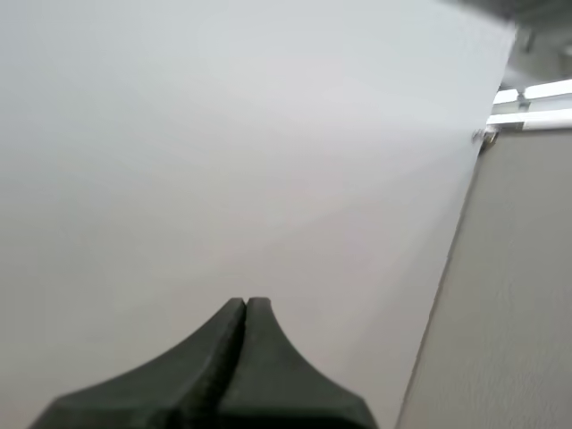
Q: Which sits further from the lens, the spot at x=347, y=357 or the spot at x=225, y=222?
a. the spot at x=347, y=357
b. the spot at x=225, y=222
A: a.
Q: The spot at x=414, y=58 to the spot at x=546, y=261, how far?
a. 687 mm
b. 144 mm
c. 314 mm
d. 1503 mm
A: c.
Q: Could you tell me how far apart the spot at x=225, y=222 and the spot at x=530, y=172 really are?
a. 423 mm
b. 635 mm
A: a.
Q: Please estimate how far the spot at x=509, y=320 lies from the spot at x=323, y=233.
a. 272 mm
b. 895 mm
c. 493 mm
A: a.
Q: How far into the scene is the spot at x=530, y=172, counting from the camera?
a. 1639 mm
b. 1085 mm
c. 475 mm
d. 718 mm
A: c.
